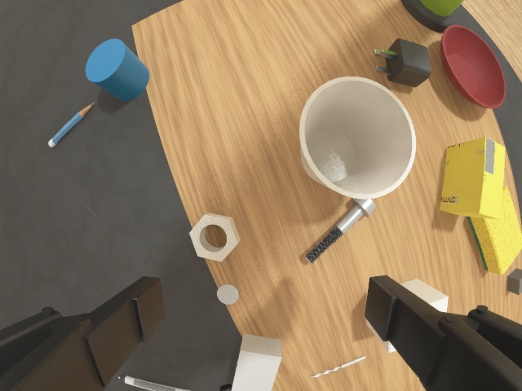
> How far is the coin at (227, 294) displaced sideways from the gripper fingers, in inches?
left: 1.4
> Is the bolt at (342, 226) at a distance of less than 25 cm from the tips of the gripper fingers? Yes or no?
yes
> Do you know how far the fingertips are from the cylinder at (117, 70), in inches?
8.8
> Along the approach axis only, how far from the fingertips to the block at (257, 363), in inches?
3.5
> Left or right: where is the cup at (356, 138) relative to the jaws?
right
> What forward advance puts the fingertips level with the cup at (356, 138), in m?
0.110
